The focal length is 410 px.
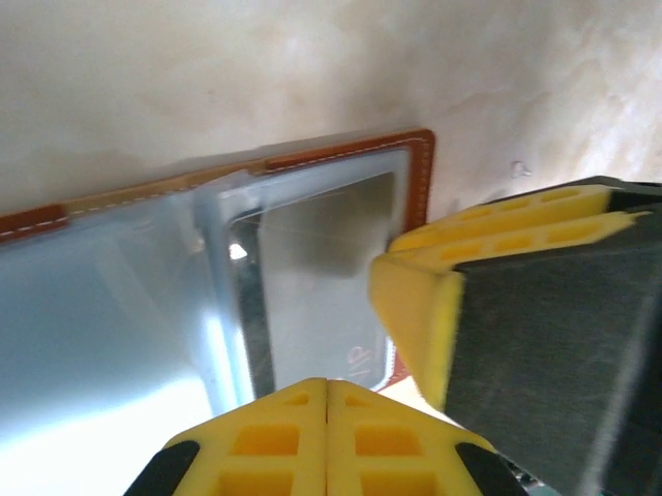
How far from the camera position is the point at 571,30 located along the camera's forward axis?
0.147 m

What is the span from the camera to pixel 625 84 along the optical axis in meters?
0.186

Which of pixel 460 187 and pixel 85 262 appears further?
pixel 460 187

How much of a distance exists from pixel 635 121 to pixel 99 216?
251 millimetres

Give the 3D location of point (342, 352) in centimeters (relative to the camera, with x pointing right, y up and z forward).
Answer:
(0.6, -3.5, 14.0)

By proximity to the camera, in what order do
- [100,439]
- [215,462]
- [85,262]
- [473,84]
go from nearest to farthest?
1. [215,462]
2. [85,262]
3. [100,439]
4. [473,84]

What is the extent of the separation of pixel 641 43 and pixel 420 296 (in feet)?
0.595

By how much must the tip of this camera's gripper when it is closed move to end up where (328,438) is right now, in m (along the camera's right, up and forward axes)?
(0.000, 0.004, -0.028)

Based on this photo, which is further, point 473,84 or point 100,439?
point 473,84

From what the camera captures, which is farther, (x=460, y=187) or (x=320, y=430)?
(x=460, y=187)

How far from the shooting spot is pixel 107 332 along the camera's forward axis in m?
0.094

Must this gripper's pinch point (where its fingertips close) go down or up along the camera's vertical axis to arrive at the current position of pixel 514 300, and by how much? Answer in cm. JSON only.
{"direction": "up", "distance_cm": 2.5}

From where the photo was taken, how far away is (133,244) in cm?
8.9

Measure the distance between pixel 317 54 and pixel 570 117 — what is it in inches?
5.17

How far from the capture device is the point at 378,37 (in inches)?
4.08

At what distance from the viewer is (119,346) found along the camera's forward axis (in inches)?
3.82

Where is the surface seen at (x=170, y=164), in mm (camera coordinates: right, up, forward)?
(-33, 19, 88)

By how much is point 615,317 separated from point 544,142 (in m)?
0.121

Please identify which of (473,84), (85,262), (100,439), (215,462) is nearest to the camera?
(215,462)

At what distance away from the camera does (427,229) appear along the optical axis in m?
0.127

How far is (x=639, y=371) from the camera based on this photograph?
0.236 feet

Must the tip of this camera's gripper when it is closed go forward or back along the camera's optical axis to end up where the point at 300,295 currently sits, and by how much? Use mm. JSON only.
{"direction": "forward", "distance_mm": 26}

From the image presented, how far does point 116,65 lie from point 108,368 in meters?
0.069

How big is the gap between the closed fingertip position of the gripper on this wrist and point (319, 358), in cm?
4.0

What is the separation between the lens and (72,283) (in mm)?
86

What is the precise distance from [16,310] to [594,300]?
11.1 centimetres

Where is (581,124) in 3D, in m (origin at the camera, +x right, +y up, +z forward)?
(0.115, 0.057, 0.180)
